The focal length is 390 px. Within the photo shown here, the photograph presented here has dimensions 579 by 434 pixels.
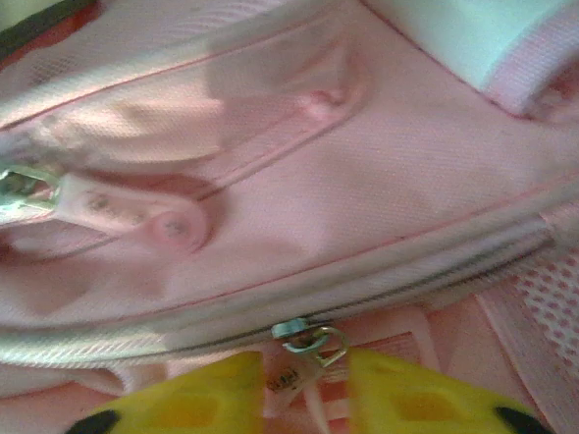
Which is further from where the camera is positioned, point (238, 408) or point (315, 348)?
point (315, 348)

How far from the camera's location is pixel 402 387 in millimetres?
69

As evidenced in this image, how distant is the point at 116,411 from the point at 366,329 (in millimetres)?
58

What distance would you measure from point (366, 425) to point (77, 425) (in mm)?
46

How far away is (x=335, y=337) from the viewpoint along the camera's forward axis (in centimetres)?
9.3

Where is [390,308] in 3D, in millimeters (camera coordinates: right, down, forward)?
(25, 23, 94)

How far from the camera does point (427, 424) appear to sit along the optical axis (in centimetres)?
5.8

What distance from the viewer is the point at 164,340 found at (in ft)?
0.285

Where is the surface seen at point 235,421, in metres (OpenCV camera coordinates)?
(-0.009, 0.033, 0.062)

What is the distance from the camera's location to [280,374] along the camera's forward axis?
0.302 ft

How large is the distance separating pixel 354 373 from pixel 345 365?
0.049ft

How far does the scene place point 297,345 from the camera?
92mm

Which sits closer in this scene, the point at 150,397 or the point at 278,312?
the point at 150,397

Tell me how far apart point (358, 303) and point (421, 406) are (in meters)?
0.027

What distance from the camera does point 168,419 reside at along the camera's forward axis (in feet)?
0.224

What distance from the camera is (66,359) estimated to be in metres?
0.086

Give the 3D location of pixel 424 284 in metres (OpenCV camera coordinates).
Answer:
(0.032, 0.016, 0.090)

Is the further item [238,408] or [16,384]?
[16,384]

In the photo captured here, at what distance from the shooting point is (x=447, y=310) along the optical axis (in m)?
0.096

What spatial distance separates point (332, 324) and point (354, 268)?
1.6 cm

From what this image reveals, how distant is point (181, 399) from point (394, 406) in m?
0.038
